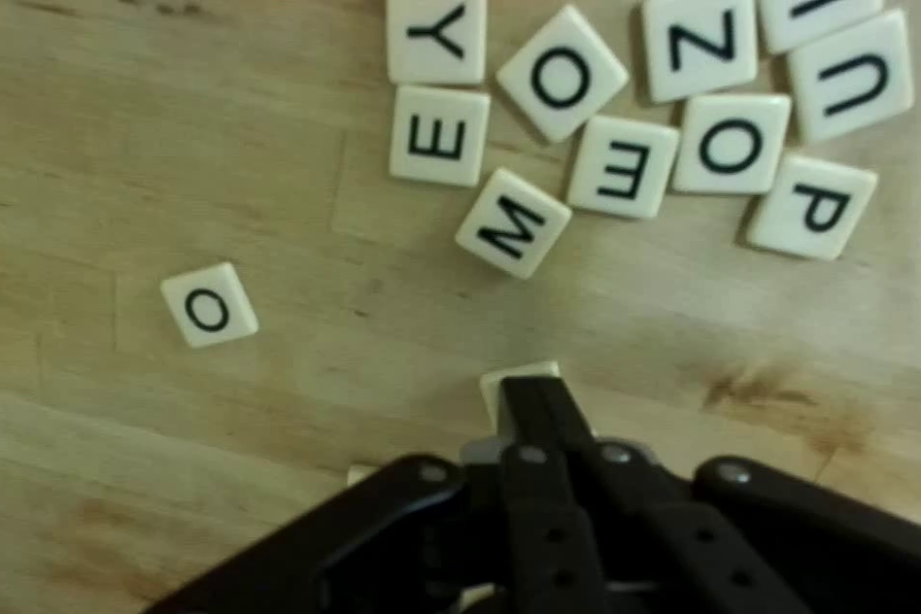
Check whether the tiles measures more than 30 mm from side to side. Answer yes or no.
no

